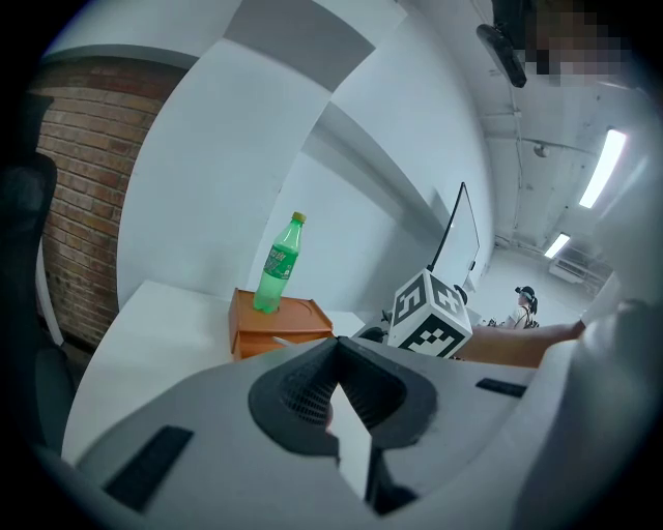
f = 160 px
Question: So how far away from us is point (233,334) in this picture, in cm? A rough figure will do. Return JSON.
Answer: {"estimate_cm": 27}

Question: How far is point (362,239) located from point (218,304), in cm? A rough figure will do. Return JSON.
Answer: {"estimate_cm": 73}

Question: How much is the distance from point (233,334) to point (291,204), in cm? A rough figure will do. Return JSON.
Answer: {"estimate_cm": 51}

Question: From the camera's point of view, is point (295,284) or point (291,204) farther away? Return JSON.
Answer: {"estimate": "point (295,284)"}

